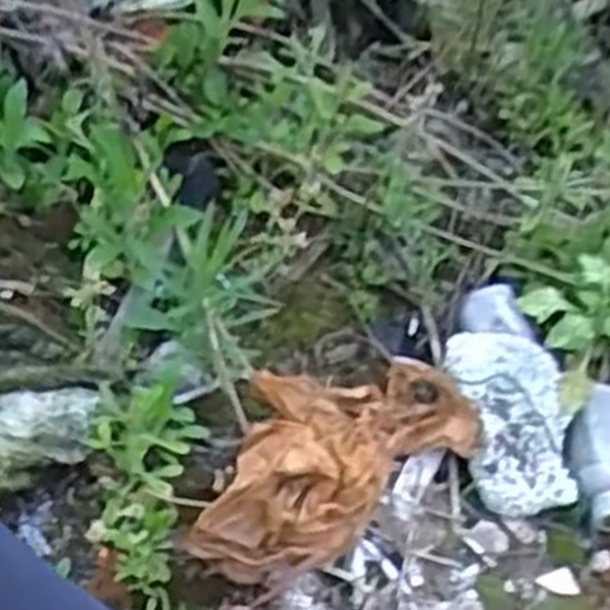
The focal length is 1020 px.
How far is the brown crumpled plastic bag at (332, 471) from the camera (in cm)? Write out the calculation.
Opposite edges: (188, 554), (435, 367)
Real span ≈ 23.9 cm
Span in pixels = √((435 - 188)² + (554 - 367)²) = 310 px
Depth = focal length × real span / span in pixels = 1020 × 23.9 / 310 = 78.6 cm
